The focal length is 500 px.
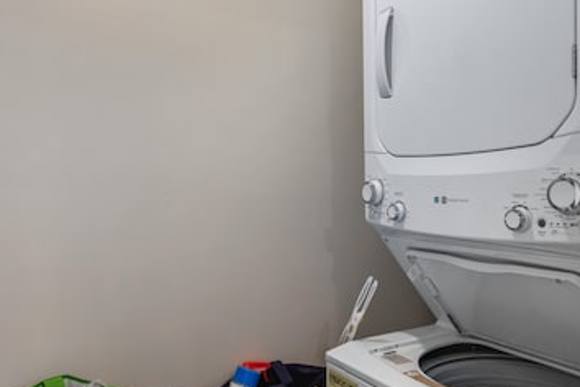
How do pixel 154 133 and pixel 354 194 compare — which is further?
pixel 354 194

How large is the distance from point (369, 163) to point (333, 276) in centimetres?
72

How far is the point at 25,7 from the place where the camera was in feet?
5.52

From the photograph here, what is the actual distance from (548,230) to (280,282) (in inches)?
48.4

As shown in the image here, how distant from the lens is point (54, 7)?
1.72 metres

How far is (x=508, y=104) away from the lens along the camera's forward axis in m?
1.14

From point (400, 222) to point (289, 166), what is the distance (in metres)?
0.73

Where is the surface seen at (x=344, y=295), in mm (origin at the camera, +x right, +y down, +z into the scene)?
(249, 454, 2217)

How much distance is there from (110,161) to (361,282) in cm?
117

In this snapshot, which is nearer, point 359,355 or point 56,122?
point 359,355

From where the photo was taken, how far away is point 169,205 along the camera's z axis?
1.89 meters

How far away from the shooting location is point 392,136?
1.53 m

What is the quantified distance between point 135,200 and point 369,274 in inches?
41.9

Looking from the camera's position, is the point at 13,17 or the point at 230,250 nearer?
the point at 13,17

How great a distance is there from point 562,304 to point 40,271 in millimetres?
1570

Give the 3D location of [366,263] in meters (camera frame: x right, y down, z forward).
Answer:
(0.35, 0.32, 2.26)

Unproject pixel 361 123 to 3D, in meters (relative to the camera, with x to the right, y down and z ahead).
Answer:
(0.33, -0.31, 2.26)

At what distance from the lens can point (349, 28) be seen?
221 cm

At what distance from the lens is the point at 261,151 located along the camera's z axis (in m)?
2.04

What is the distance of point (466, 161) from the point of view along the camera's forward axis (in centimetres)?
125

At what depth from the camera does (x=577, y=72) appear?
0.99m

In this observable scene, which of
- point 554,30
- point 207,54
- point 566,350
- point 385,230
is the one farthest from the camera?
point 207,54

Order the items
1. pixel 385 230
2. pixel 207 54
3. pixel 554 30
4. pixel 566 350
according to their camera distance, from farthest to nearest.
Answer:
pixel 207 54
pixel 385 230
pixel 566 350
pixel 554 30
